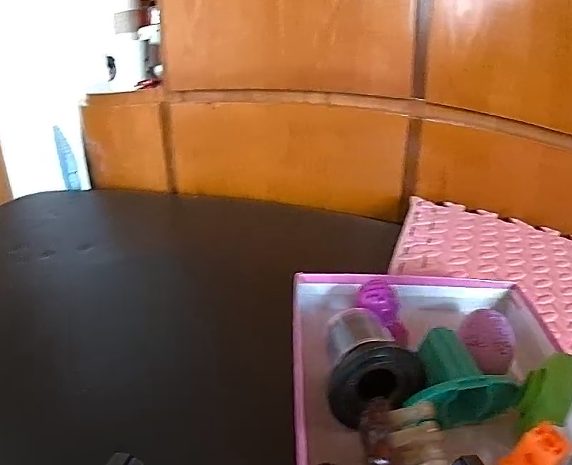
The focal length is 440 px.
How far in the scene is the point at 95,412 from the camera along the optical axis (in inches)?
11.48

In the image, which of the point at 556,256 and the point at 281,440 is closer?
the point at 281,440

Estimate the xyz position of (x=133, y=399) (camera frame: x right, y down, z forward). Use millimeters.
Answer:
(-118, 122, 304)

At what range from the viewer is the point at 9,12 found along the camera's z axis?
4.345ft

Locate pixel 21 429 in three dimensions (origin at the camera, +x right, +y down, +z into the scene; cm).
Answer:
(-21.1, 14.1, 27.6)

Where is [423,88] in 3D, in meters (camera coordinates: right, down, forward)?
(0.174, -0.194, 0.537)

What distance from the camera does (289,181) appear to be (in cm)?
66.4

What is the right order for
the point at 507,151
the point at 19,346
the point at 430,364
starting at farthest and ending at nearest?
the point at 507,151 → the point at 19,346 → the point at 430,364

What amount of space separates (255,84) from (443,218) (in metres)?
0.322

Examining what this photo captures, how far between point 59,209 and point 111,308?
0.379 meters

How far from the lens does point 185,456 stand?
254 mm

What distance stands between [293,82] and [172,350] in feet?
1.338

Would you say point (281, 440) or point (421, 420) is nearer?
point (421, 420)

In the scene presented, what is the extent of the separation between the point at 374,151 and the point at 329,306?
0.318 m

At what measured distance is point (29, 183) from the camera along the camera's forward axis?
64.57 inches

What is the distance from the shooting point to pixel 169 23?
622 mm

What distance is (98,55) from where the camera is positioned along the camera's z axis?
786 millimetres

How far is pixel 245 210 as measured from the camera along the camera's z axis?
63.5cm

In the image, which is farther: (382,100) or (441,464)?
(382,100)

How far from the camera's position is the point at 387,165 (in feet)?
1.959

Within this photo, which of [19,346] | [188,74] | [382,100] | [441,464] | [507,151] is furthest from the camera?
[188,74]

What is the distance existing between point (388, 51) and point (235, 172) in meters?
0.299

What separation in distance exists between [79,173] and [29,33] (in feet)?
3.137
